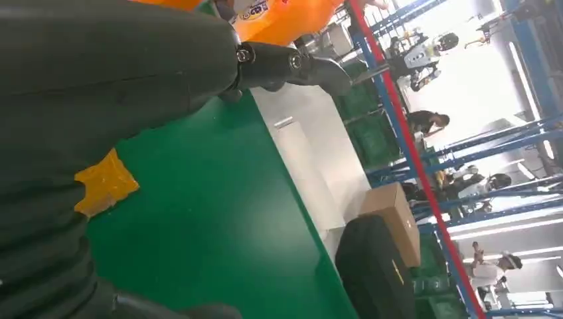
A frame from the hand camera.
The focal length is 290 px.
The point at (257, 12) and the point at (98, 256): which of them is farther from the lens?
point at (257, 12)
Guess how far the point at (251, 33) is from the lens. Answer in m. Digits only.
0.369
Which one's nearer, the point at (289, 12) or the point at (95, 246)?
point at (95, 246)
